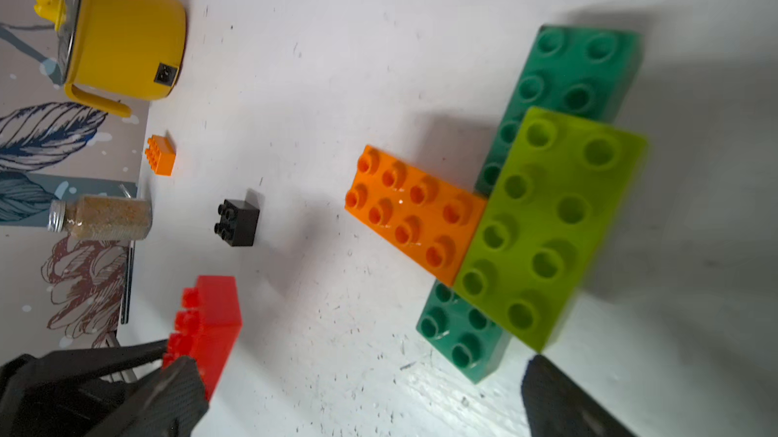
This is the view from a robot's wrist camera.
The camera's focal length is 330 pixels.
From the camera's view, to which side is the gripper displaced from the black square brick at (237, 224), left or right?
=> Right.
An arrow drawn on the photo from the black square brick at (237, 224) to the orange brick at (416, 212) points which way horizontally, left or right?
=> Right.
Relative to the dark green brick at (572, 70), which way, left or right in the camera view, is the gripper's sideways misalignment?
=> Left.
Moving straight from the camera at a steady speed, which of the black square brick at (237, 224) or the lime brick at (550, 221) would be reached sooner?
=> The lime brick.
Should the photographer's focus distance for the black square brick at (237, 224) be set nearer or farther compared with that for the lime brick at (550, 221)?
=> Farther.
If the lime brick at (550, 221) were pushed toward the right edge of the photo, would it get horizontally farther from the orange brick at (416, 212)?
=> Yes.
